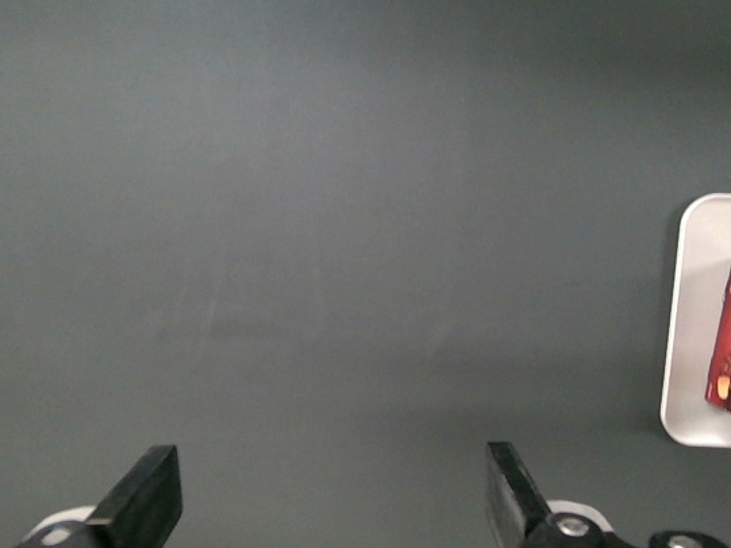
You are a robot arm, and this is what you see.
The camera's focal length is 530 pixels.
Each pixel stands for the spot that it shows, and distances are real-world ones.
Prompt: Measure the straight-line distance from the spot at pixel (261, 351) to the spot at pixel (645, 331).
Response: 0.389 meters.

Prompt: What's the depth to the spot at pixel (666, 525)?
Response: 0.547 meters.

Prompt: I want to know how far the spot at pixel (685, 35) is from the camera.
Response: 0.492 meters.

